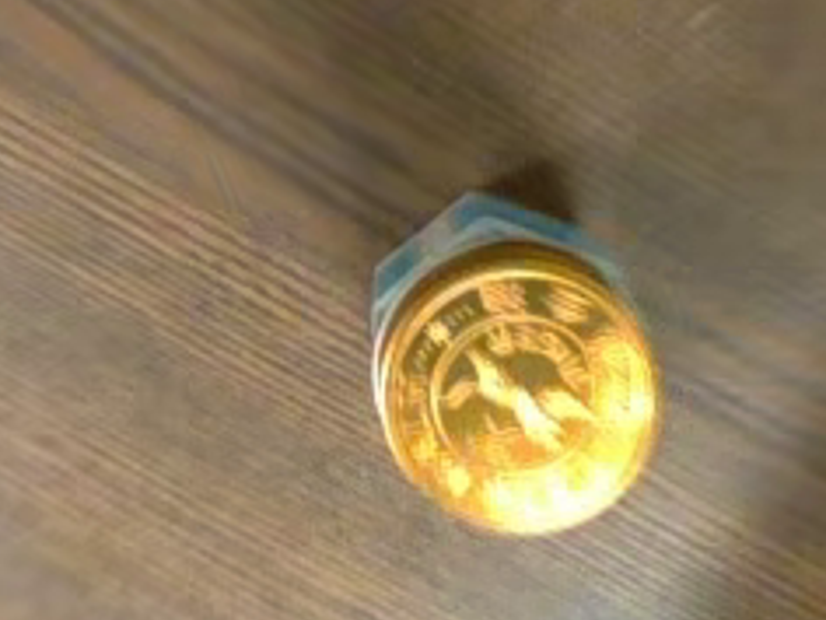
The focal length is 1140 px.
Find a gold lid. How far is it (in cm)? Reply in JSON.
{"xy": [519, 390], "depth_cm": 15.6}
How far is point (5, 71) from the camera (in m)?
0.203
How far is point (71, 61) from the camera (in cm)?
20.3
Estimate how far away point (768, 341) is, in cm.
21.0
